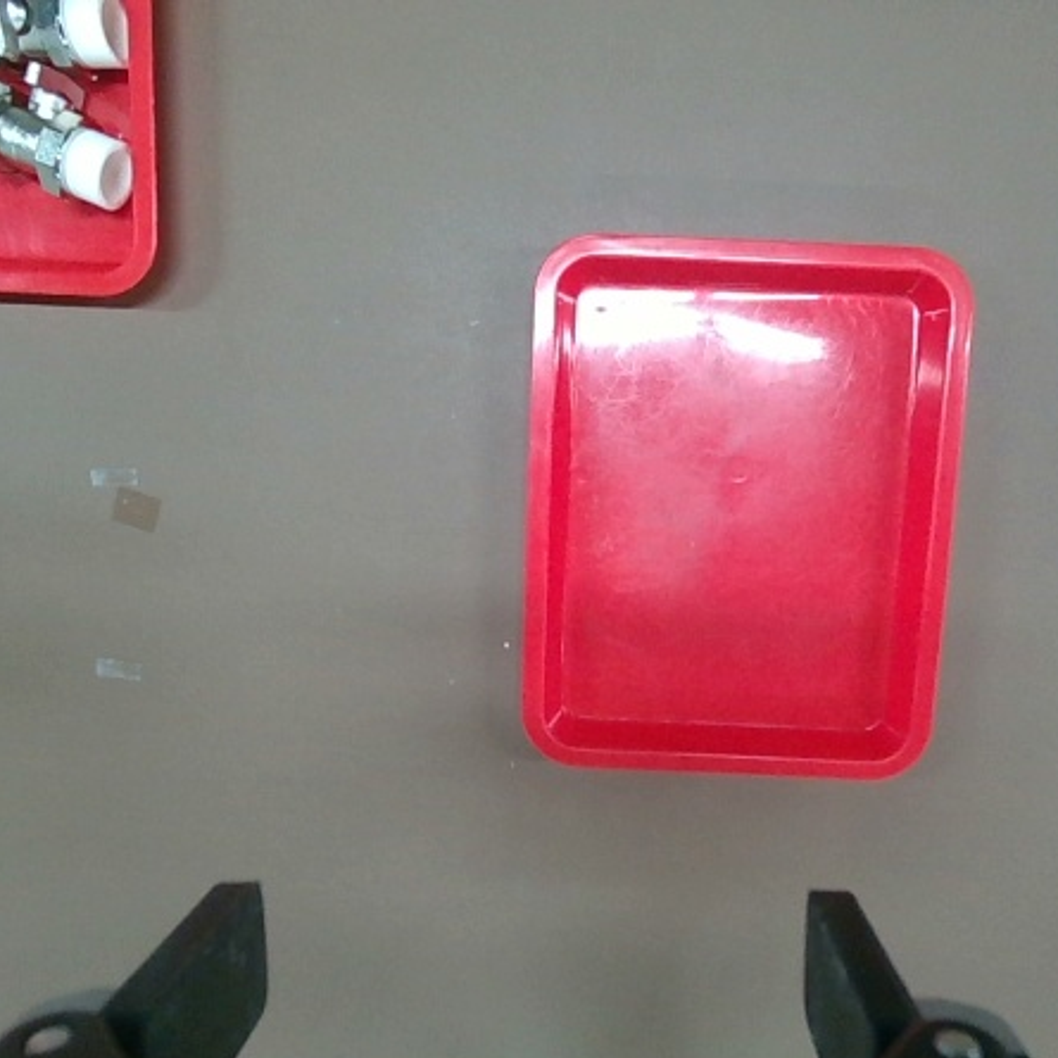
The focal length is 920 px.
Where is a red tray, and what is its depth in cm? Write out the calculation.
Location: (750, 402)
Opposite edges: (734, 770), (756, 243)
Size in the image = √((756 - 734)² + (770 - 243)²) = 527 px
True size ≈ 32.8 cm
Depth = focal length · true size / size in the image = 920 · 32.8 / 527 = 57.3 cm
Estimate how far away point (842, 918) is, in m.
0.13
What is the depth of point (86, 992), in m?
0.67
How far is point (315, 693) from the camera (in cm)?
63.0
